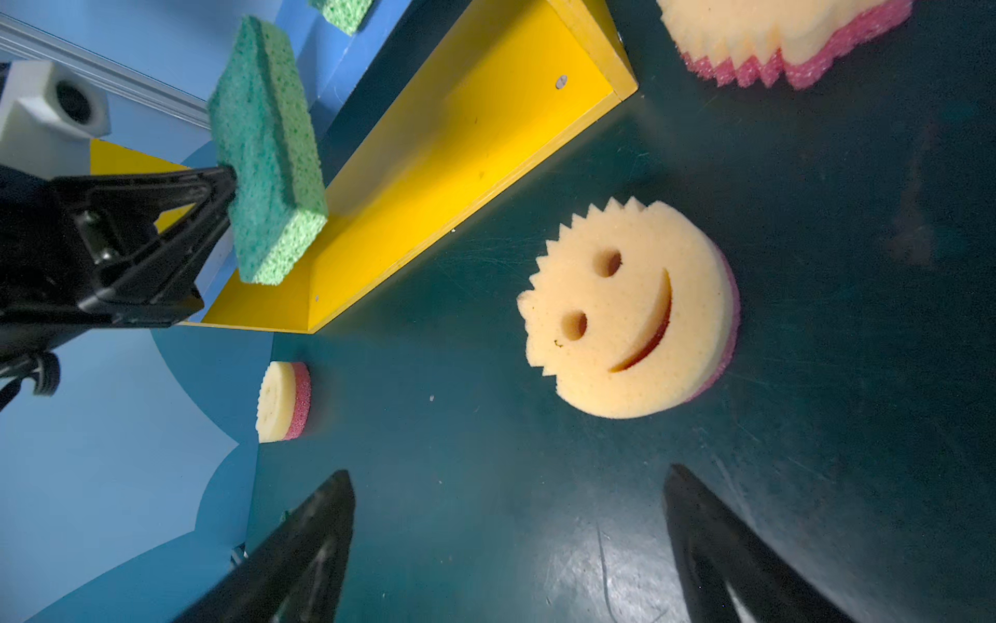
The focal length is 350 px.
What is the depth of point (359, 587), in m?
0.34
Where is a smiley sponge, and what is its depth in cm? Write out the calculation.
Pixel: (626, 312)
Endpoints: (555, 382), (707, 237)
Apparent size = sqrt((707 - 555)^2 + (382 - 237)^2) = 210 px
Real size ≈ 9.5 cm
Distance = focal length * real size / apparent size = 350 * 9.5 / 210 = 15.8 cm
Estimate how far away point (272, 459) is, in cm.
55.5
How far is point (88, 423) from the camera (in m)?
0.53
